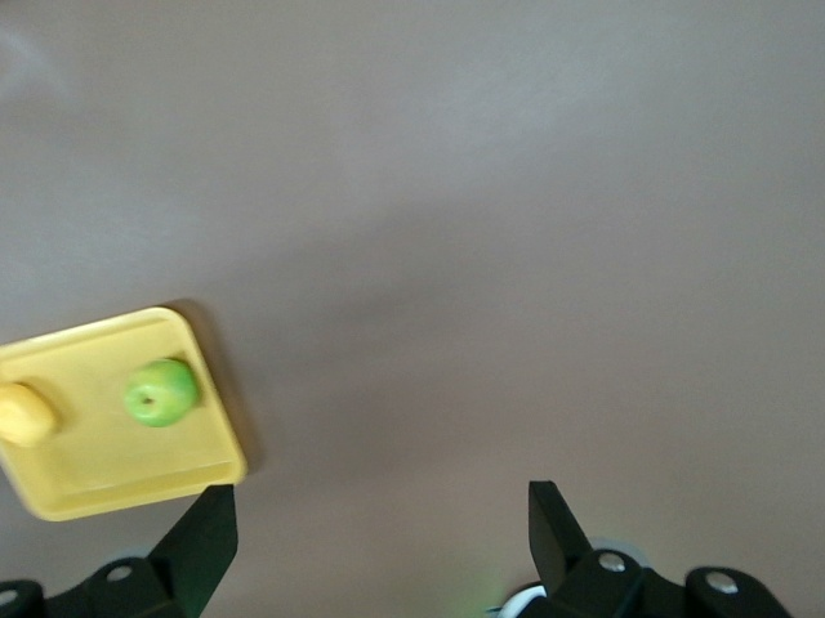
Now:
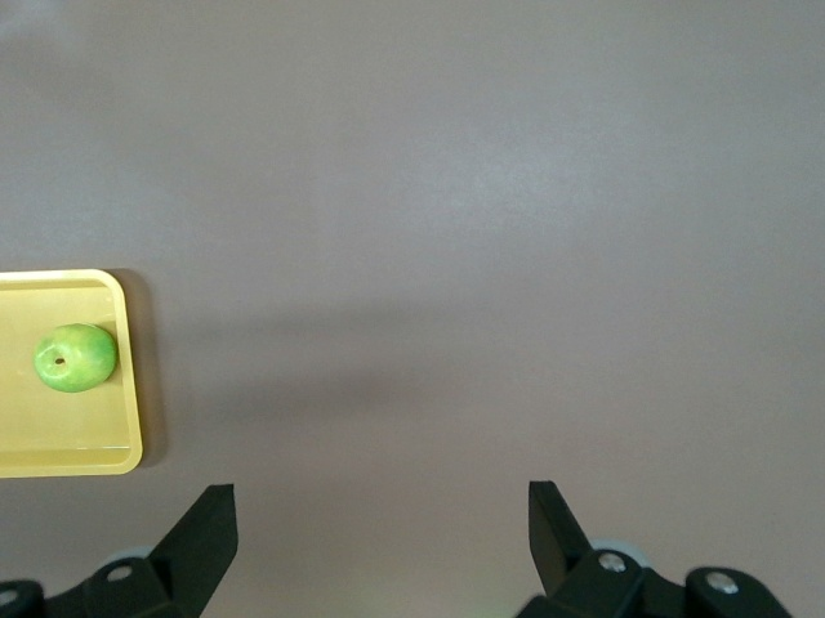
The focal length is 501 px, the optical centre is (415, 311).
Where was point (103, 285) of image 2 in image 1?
[165, 319]
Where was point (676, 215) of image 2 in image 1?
[736, 116]
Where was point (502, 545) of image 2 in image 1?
[600, 482]
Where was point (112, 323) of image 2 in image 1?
[183, 352]
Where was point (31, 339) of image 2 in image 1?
[115, 381]
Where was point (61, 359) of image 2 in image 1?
[148, 399]
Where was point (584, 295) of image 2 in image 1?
[646, 225]
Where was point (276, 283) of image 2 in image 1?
[328, 281]
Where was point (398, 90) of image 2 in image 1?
[407, 51]
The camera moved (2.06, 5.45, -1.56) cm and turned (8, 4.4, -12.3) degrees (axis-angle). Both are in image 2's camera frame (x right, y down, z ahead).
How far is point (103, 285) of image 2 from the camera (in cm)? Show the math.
Match in image 1: (165, 319)
Lens distortion: small
Corrected for the turn = (165, 319) rotated by (-8, -4.4, 12.3) degrees = (111, 330)
Disparity in y = 330 - 285 = 45 px
Pixels from centre = 330 - 311 = 19 px
Depth = (focal length × move down - pixels from centre × move ahead) / disparity = (501 × 5.45 - 19 × (-1.56)) / 45 = (2730.45 - (-29.64)) / 45 = 2760.09 / 45 = 61.3 cm
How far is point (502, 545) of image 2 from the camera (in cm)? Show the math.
Match in image 1: (600, 482)
Lens distortion: small
Corrected for the turn = (600, 482) rotated by (-8, -4.4, 12.3) degrees = (519, 593)
Disparity in y = 593 - 545 = 48 px
Pixels from centre = 593 - 311 = 282 px
Depth = (focal length × move down - pixels from centre × move ahead) / disparity = (501 × 5.45 - 282 × (-1.56)) / 48 = (2730.45 - (-439.92)) / 48 = 3170.37 / 48 = 66.0 cm
